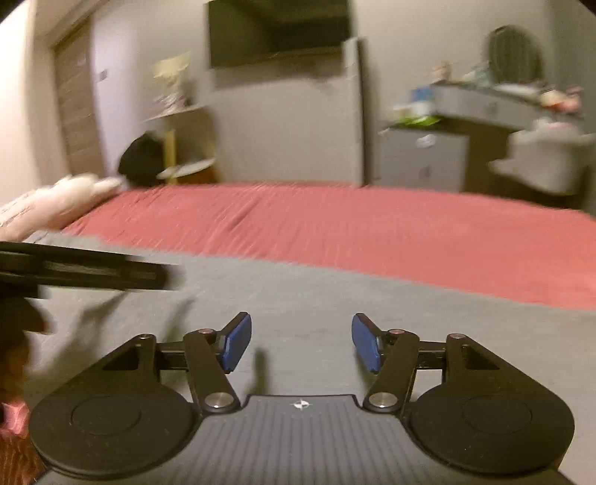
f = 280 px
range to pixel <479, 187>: 1.2 m.
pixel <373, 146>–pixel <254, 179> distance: 0.9 m.
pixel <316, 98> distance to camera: 1.5 m.
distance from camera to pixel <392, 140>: 1.2 m.
